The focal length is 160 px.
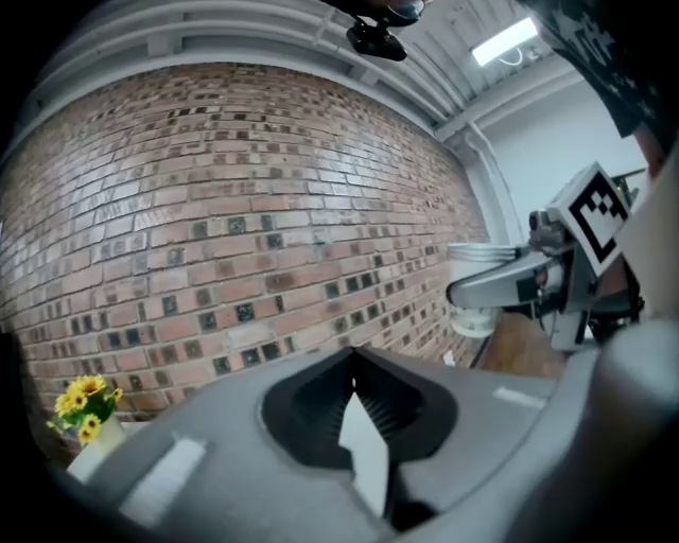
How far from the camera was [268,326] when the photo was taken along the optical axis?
14.99 inches

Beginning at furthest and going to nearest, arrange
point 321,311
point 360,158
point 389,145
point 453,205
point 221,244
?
point 453,205
point 389,145
point 360,158
point 321,311
point 221,244

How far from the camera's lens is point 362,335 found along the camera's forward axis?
51.4 centimetres

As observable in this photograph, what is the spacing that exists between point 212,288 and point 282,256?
202 mm

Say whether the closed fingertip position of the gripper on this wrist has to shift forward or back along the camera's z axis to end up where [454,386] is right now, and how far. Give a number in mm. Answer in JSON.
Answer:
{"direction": "back", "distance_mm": 64}

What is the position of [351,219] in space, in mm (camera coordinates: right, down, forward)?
(24, -184, 568)

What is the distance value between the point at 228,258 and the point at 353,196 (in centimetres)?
48.2

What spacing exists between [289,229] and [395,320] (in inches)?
20.01

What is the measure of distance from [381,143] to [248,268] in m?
0.946

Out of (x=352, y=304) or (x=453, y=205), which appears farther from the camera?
(x=453, y=205)

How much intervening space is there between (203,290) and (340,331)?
39.7cm

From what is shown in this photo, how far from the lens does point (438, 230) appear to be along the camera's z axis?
0.904m

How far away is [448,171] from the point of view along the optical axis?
4.275 ft

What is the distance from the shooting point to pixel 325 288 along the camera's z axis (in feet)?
1.564

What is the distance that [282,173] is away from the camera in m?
0.458

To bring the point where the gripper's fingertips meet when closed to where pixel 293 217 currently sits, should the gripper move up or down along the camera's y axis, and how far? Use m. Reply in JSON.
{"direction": "up", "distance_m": 0.209}

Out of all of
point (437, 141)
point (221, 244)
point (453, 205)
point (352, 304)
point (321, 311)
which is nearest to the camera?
point (221, 244)

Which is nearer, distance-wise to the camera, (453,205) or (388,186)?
(388,186)

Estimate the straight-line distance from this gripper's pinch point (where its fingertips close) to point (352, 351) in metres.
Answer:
0.009

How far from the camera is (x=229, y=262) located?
0.355 meters

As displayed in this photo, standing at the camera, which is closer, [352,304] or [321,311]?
[321,311]

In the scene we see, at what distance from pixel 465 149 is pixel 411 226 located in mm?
2332

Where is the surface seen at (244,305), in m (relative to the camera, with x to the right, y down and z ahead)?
(-0.254, 0.093, 0.359)

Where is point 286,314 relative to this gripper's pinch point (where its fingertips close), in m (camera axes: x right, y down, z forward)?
(-0.166, 0.070, 0.299)

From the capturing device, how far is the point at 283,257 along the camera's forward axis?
16.86 inches

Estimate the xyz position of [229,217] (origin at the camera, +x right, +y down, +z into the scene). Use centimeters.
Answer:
(-31.2, -13.9, 36.6)

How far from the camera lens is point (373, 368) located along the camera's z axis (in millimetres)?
83
